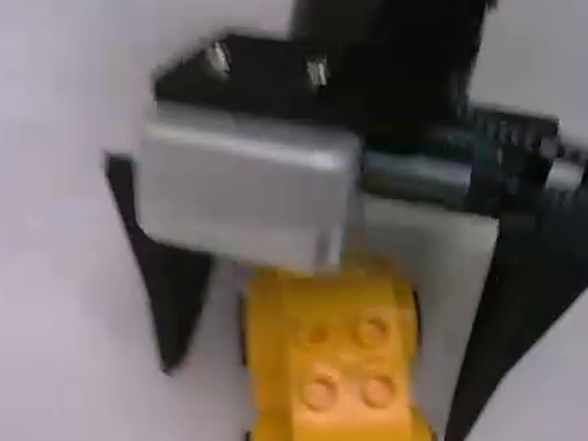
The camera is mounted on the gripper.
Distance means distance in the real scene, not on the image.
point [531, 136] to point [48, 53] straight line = 0.213 metres
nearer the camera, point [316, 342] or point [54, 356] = Point [316, 342]
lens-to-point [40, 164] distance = 0.260 metres
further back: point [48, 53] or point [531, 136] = Point [48, 53]
